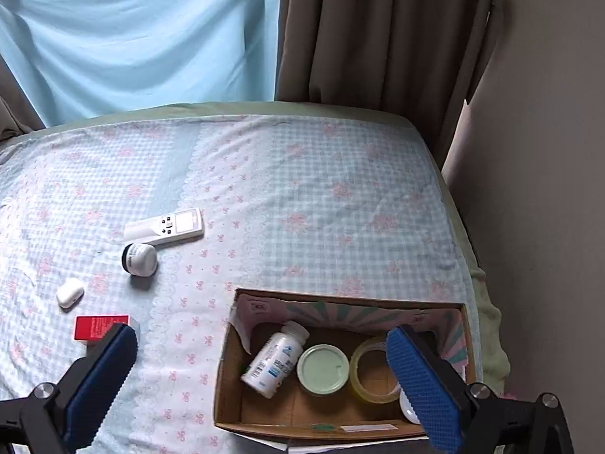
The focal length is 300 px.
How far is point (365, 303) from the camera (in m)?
0.345
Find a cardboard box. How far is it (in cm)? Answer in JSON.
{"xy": [228, 396], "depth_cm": 31.6}
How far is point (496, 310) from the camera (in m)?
0.415
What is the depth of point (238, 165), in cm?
62.2
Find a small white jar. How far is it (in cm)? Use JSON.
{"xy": [139, 258], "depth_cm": 45.5}
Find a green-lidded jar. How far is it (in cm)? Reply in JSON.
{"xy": [323, 369], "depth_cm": 35.1}
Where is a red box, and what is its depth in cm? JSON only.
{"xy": [97, 327], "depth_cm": 39.9}
